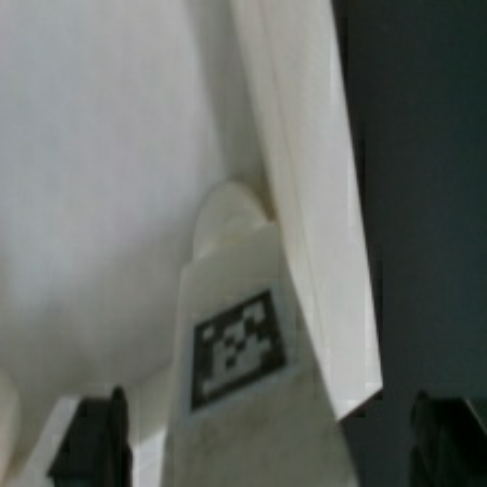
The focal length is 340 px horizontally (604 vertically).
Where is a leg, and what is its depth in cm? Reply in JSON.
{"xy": [235, 348], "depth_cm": 7.8}
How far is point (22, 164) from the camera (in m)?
0.13
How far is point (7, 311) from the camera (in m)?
0.14
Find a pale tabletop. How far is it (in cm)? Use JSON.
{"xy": [88, 196], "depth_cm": 13.3}
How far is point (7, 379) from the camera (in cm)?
14.2
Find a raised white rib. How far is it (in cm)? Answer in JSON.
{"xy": [305, 196], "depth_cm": 11.7}
